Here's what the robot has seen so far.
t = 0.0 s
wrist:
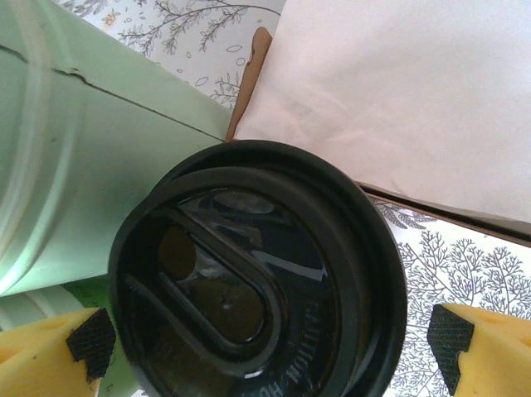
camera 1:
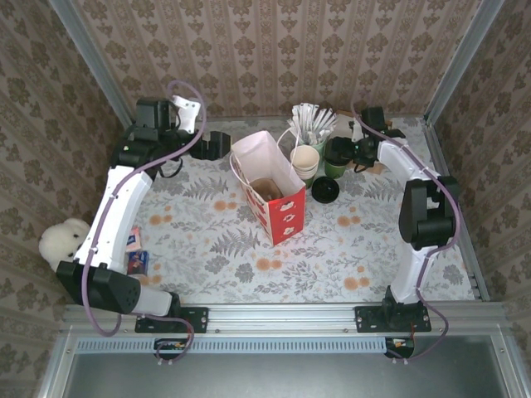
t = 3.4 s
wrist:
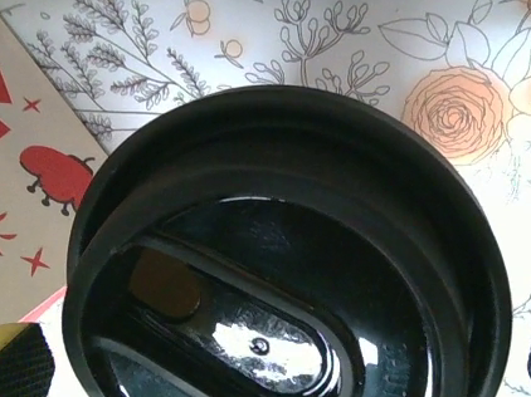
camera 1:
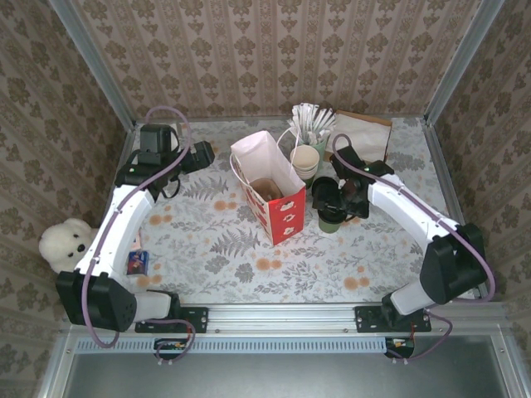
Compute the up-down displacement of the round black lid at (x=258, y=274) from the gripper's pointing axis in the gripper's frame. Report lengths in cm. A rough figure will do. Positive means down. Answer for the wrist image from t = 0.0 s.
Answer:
-2
